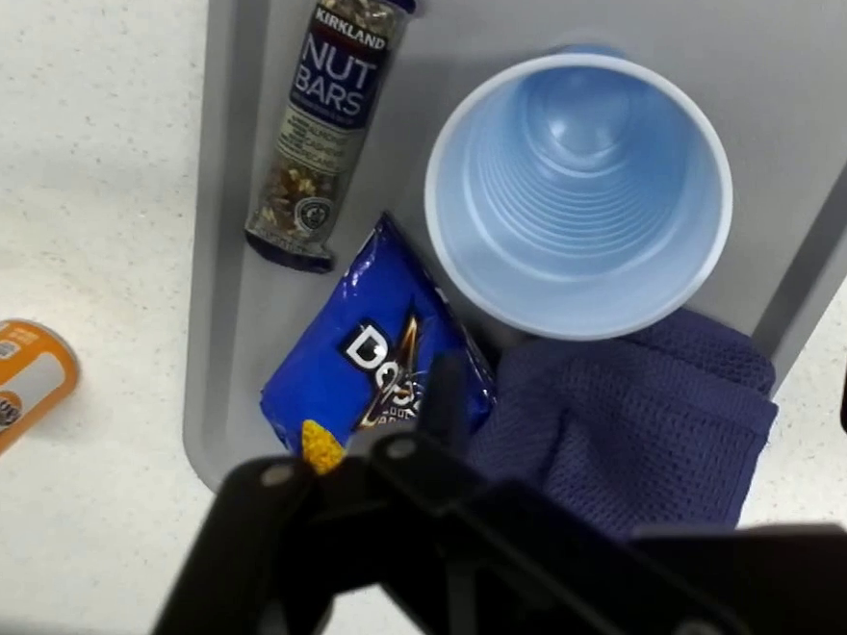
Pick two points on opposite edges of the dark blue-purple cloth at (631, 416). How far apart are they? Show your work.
True span ≈ 12.2 cm
Edges: (500, 366), (755, 464)
Apparent span = √((755 − 500)² + (464 − 366)²) = 273 px
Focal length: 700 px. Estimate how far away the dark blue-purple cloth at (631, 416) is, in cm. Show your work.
Depth = focal length × true span / apparent span = 700 × 12.2 / 273 = 31.3 cm
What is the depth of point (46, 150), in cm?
35.7
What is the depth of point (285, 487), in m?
0.102
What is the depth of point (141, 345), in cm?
41.1
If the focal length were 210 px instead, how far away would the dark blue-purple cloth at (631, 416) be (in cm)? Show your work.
Depth = focal length × true span / apparent span = 210 × 12.2 / 273 = 9.4 cm
